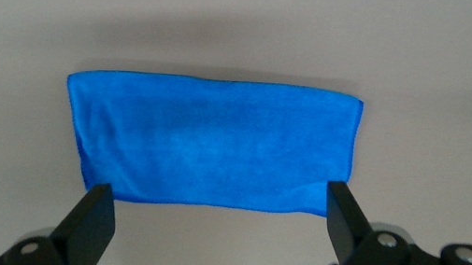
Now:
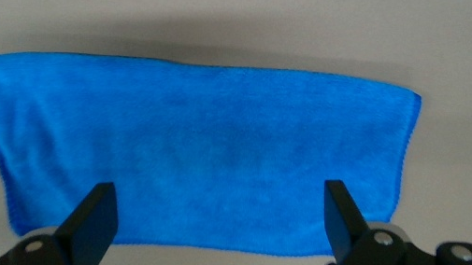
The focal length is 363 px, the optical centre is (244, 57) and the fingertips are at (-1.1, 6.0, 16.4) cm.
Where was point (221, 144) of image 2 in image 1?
[229, 133]
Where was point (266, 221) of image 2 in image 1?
[260, 187]
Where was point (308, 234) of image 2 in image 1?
[289, 196]
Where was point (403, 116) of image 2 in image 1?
[351, 115]
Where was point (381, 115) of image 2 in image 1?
[337, 114]
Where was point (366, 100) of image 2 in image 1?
[327, 104]
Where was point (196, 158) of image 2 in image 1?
[213, 143]
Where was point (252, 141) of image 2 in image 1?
[251, 131]
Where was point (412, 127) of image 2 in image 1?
[358, 123]
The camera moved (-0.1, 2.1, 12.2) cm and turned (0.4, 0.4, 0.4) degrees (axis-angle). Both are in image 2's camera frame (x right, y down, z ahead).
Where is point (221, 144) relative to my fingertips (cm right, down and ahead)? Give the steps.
Match in image 1: (229, 133)
Lens distortion: small
Corrected for the turn = (229, 133) rotated by (-0.4, -0.4, -0.4) degrees = (227, 136)
Shift in y = 136 - 144 = -8 px, too small to triangulate
Estimated depth ≈ 26.0 cm
Right of the camera = (x - centre x) · depth / focal length = (221 - 244) · 26.0 / 363 = -1.6 cm
Down from the camera = (y - centre y) · depth / focal length = (144 - 57) · 26.0 / 363 = 6.2 cm
From the fingertips = (right, down, depth) - fingertips = (-1.6, 6.2, 26.0) - (-1.1, 6.0, 16.4) = (-0.5, 0.2, 9.6) cm
Between the fingers? no
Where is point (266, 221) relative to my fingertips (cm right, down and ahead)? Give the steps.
Match in image 1: (260, 187)
Lens distortion: small
Corrected for the turn = (260, 187) rotated by (-0.4, -0.4, -0.4) degrees = (258, 190)
Shift in y = 190 - 221 = -31 px
Pixels from centre = 190 - 57 = 133 px
Depth = (focal length · move down - pixels from centre · move ahead) / shift = (363 · 2.1 - 133 · 12.2) / (-31) = (762.3 - 1622.6) / (-31) = -860.3 / (-31) = 27.8 cm
Right of the camera = (x - centre x) · depth / focal length = (266 - 244) · 27.8 / 363 = 1.7 cm
Down from the camera = (y - centre y) · depth / focal length = (221 - 57) · 27.8 / 363 = 12.6 cm
From the fingertips = (right, down, depth) - fingertips = (1.7, 12.6, 27.8) - (-1.1, 6.0, 16.4) = (2.8, 6.6, 11.4) cm
Between the fingers? no
